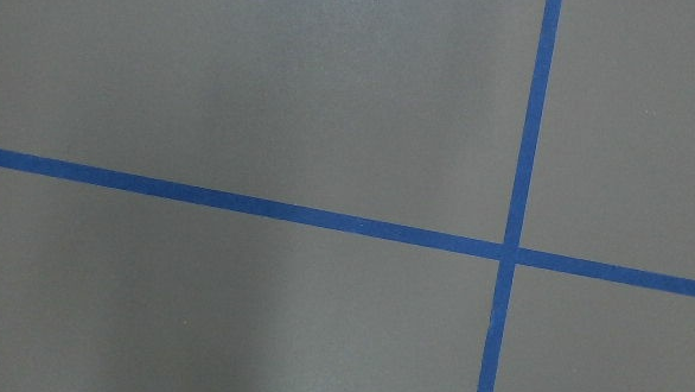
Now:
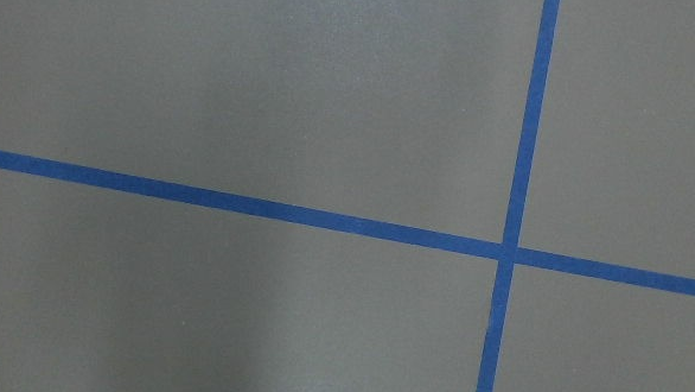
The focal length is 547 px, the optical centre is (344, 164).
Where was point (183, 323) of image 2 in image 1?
[184, 322]
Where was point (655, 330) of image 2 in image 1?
[655, 331]
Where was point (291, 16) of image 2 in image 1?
[293, 16]
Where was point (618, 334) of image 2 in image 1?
[619, 334]
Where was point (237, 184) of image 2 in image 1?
[239, 184]
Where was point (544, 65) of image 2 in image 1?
[546, 66]
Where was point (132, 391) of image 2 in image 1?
[133, 390]
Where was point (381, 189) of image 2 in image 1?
[382, 189]
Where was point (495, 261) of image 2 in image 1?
[495, 262]
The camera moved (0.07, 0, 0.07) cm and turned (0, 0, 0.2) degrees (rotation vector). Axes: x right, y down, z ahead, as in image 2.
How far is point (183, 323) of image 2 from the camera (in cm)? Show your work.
In image 1: (184, 322)
Lens distortion: small
Without the rotation = (184, 322) rotated by (0, 0, -0.2) degrees = (185, 323)
Shift in x = 185 - 183 = 2 px, too small to triangulate
Depth ~ 32.0 cm
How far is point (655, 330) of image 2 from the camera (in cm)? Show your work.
In image 1: (655, 331)
Lens distortion: small
Without the rotation = (655, 331) rotated by (0, 0, -0.2) degrees = (656, 330)
Shift in x = 656 - 655 = 1 px, too small to triangulate
Depth ~ 34.3 cm
